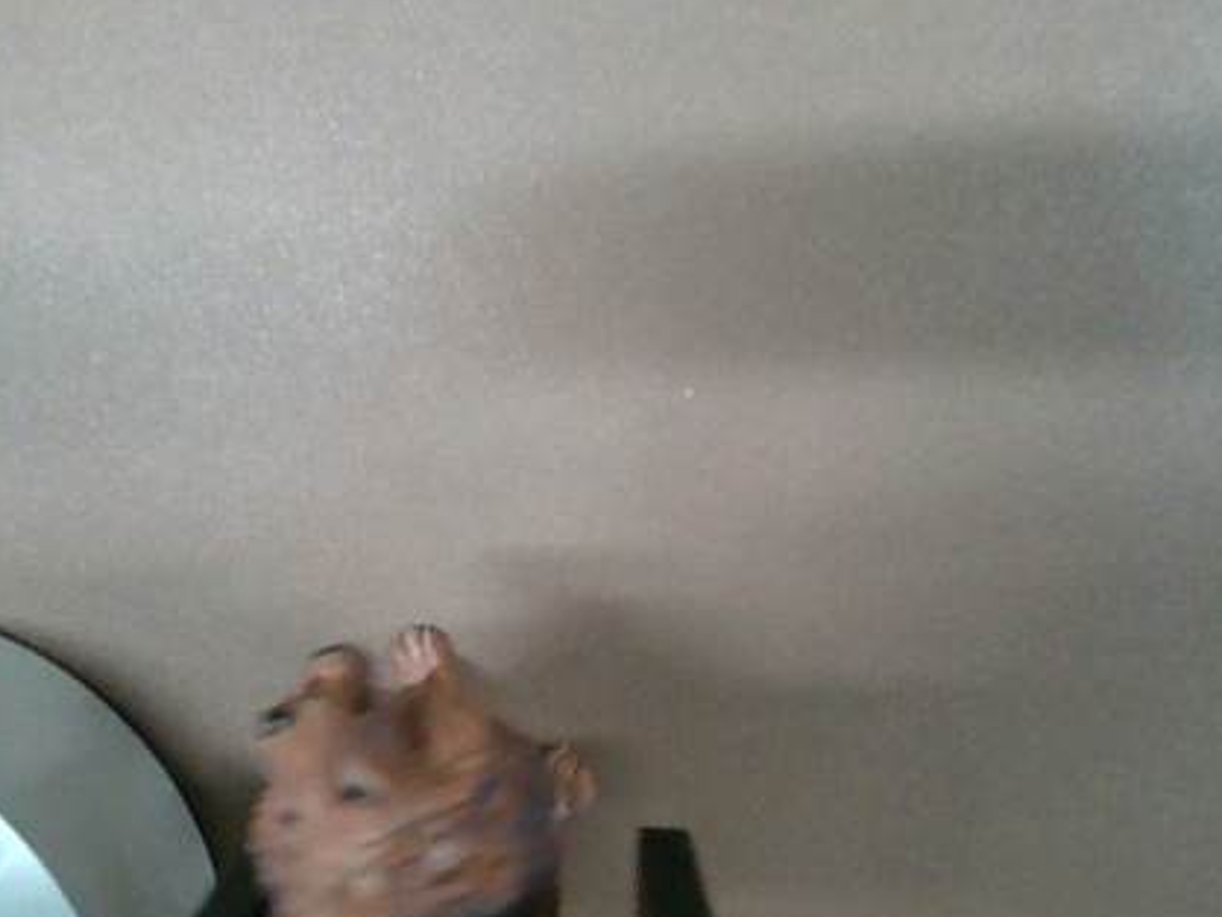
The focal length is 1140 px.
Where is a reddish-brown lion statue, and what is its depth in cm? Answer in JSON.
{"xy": [400, 830], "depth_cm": 11.7}
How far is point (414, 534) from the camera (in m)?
0.181
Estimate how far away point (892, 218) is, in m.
0.162
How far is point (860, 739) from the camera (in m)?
0.180
